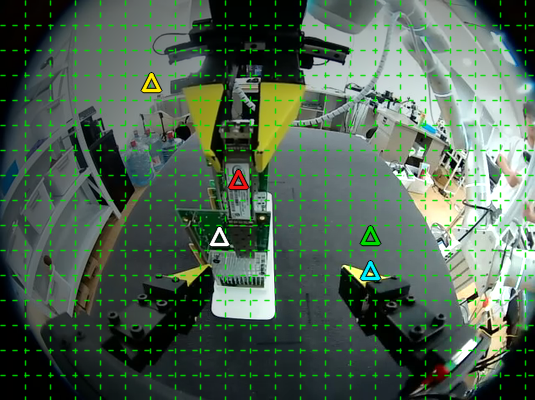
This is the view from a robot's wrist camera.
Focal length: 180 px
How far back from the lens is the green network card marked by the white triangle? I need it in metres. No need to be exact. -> 0.13
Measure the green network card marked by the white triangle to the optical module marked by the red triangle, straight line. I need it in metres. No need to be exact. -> 0.06
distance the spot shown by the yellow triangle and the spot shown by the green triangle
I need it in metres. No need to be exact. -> 3.01
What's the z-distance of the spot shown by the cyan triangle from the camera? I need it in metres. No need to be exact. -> 0.24
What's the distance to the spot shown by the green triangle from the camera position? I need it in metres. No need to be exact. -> 0.29
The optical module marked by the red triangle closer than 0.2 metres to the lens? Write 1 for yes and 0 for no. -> 1
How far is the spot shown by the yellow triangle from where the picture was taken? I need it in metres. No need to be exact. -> 1.62
